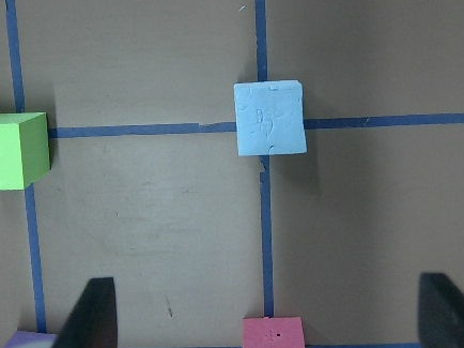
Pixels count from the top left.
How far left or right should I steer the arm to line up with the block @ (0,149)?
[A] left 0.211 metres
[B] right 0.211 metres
A
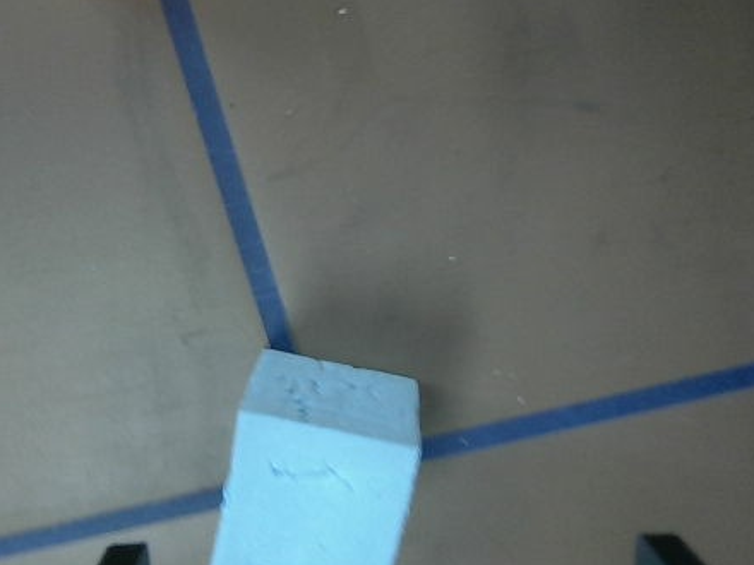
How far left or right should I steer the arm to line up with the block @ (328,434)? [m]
left 0.013 metres
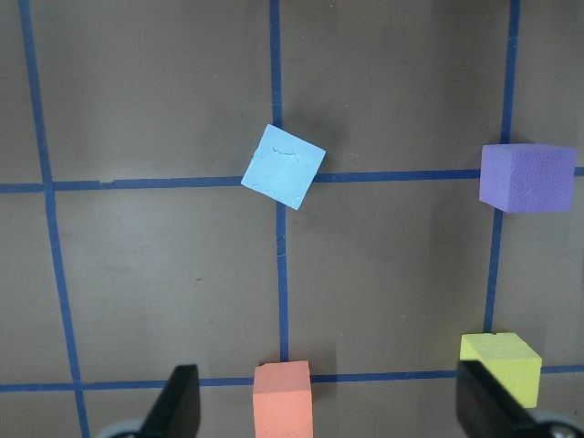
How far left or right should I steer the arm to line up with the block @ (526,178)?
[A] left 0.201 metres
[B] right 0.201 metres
B
